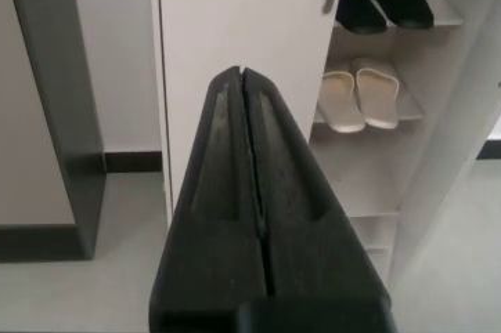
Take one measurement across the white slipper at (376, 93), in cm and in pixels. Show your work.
Physical size ≈ 7.8 cm
Endpoints: (357, 93), (397, 93)
Apparent size = 397 - 357 = 40 px
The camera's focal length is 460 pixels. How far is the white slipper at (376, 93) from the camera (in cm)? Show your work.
Depth = focal length × physical size / apparent size = 460 × 7.8 / 40 = 89.7 cm
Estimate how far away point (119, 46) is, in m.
0.98
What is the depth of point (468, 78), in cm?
73.1
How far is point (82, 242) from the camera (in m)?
0.97
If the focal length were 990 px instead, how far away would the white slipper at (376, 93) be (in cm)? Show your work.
Depth = focal length × physical size / apparent size = 990 × 7.8 / 40 = 193.1 cm
